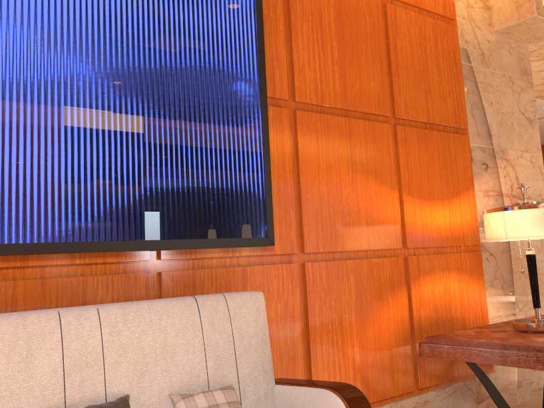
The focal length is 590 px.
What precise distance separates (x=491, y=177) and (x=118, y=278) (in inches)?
114

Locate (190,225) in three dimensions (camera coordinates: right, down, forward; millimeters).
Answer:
(-351, 94, 2582)

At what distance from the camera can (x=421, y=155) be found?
369cm

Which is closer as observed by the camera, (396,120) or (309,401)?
(309,401)

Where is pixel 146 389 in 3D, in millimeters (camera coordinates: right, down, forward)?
(-436, 642, 2112)

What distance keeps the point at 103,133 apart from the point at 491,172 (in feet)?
9.58

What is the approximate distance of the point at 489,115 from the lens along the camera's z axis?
4.31m

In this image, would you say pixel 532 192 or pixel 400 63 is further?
pixel 532 192

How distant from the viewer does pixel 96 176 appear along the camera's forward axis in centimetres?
235

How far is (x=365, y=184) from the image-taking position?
11.0 ft

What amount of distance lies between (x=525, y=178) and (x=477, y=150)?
0.64 metres

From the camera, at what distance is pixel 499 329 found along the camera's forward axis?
335cm

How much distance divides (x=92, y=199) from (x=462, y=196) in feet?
8.26

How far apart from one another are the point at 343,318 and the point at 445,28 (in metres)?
2.20

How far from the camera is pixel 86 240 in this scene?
2.30 meters

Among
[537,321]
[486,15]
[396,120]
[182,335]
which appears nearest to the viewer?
[182,335]

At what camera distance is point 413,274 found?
3.51 meters

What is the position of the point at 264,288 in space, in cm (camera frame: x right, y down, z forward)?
(-4, 40, 285)

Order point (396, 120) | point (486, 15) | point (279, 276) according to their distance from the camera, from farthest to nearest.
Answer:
point (486, 15), point (396, 120), point (279, 276)

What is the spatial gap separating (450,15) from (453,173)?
1.15 m

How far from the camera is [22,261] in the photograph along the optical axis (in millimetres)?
2206

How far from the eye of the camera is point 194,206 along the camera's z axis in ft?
8.54
